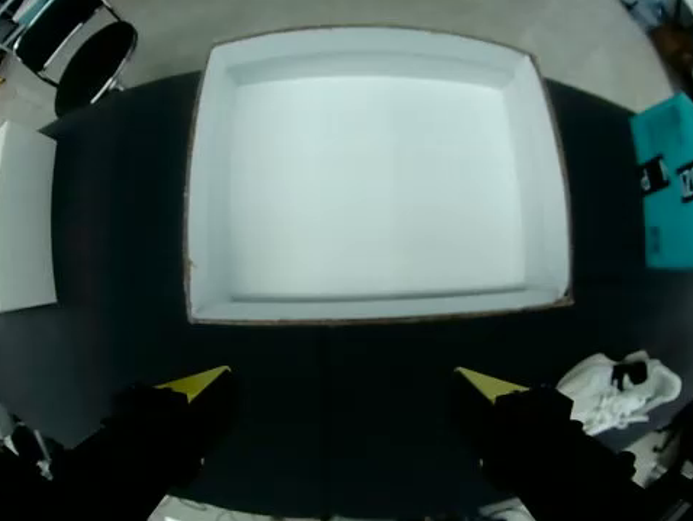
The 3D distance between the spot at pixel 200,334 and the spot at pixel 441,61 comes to 455 millimeters.
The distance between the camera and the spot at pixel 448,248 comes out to 346 millimeters.
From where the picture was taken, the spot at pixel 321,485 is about 349 millimeters away.
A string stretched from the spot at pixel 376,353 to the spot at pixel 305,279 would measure 120 millimeters.
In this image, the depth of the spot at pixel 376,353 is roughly 349 millimeters.
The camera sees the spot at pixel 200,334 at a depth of 348 millimeters.
